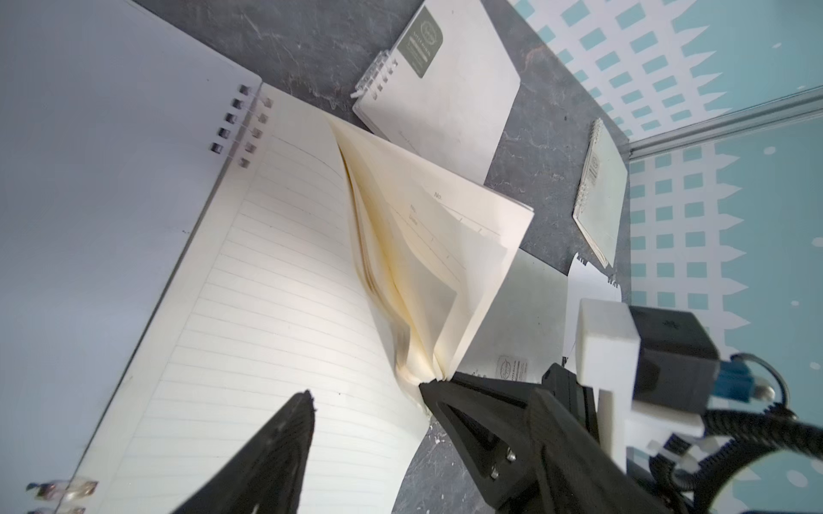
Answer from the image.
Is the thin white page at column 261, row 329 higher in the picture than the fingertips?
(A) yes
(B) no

A

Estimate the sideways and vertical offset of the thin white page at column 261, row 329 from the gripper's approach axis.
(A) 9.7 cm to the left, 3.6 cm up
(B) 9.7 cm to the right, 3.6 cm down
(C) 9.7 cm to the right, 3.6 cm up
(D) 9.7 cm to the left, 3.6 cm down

D

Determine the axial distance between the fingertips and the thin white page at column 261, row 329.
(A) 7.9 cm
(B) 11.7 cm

A

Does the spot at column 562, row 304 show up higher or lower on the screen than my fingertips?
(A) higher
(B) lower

A

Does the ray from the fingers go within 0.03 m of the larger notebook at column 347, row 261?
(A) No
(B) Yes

A

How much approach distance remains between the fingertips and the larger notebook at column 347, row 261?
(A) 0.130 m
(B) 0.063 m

A

